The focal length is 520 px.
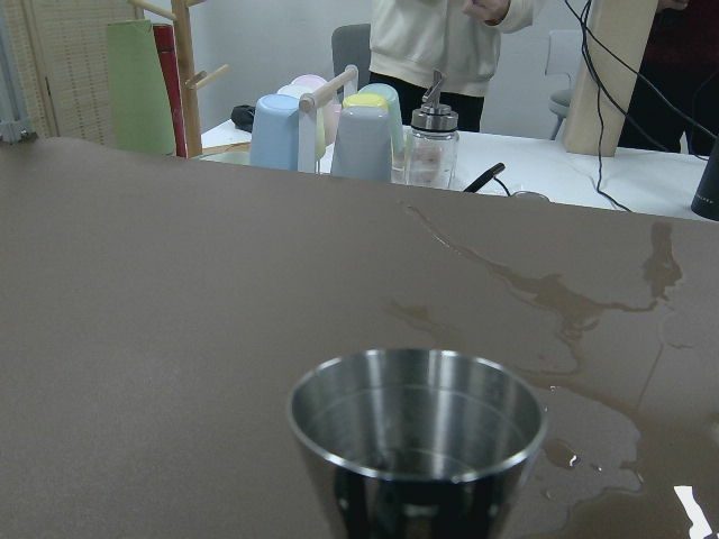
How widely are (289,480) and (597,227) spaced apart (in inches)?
14.81

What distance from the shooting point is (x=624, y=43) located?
0.958 m

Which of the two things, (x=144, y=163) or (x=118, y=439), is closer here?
(x=118, y=439)

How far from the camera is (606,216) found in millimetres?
502

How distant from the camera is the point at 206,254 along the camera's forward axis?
39.4cm

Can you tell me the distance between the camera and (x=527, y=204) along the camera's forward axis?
517 millimetres

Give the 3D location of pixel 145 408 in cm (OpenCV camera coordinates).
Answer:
(-10.5, 6.7, 25.6)

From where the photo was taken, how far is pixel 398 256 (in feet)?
1.336

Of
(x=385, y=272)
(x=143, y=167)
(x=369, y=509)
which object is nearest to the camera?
(x=369, y=509)

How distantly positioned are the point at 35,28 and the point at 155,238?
116.4cm

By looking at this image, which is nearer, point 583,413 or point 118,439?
point 118,439

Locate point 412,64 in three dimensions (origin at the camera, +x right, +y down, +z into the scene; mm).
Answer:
(146, -576, 1448)

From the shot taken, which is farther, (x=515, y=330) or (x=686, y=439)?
(x=515, y=330)

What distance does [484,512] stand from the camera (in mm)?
165

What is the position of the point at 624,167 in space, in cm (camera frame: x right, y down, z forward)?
(50.6, -20.0, 100.1)

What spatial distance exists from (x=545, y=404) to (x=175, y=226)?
31.3cm

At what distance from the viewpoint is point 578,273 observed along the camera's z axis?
1.311 ft

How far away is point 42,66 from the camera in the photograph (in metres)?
1.271

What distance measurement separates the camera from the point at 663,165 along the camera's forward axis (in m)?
1.029

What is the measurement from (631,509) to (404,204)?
332 millimetres

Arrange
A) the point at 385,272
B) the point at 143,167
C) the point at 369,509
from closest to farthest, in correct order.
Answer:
the point at 369,509, the point at 385,272, the point at 143,167

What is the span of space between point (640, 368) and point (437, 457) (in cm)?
15.7

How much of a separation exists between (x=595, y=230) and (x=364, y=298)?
248 mm
